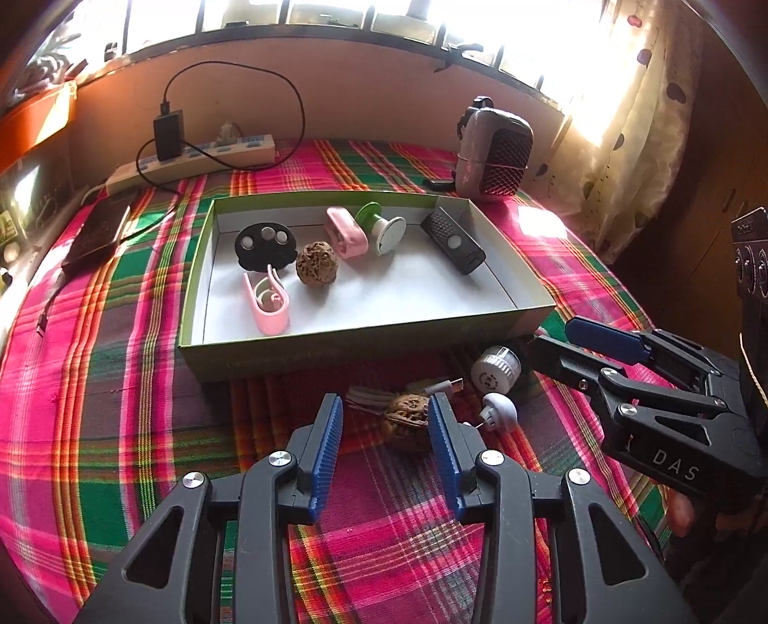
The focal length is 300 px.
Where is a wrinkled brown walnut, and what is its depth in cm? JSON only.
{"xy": [316, 263], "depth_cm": 18.3}
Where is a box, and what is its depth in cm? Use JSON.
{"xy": [406, 300], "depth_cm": 21.2}
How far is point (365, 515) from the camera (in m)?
0.119
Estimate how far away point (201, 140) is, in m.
0.350
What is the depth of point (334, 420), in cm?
10.1
